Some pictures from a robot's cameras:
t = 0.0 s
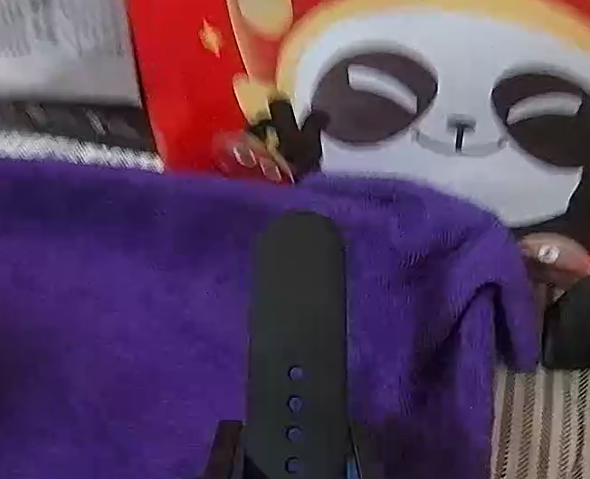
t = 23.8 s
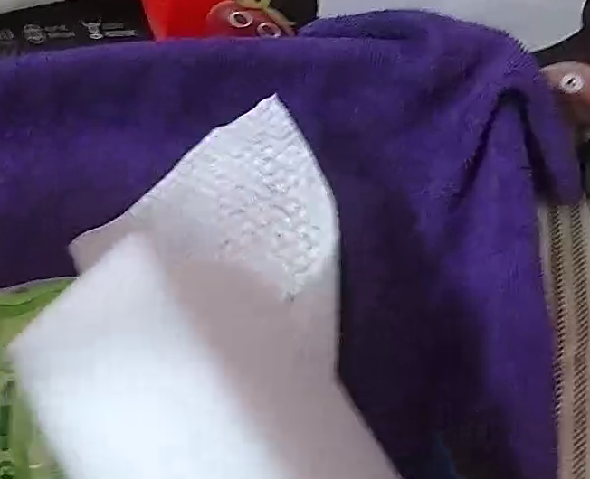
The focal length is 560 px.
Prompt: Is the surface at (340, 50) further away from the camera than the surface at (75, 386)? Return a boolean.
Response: true

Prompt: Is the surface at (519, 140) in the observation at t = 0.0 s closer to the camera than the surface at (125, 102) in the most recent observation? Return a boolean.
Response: true

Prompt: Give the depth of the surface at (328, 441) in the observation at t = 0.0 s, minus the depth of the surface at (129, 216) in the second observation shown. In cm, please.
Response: -5.8 cm

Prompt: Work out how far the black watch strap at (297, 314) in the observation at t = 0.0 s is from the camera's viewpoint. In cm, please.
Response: around 11.5 cm

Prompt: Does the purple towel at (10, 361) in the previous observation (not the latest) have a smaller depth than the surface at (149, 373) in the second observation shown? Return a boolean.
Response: false

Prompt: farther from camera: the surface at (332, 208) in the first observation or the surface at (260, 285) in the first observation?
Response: the surface at (332, 208) in the first observation

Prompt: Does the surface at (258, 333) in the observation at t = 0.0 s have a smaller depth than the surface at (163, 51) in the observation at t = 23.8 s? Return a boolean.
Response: true

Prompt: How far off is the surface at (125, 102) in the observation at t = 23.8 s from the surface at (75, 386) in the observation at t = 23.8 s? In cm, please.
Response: around 12.6 cm

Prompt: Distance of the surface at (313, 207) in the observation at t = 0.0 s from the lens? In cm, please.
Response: around 18.4 cm

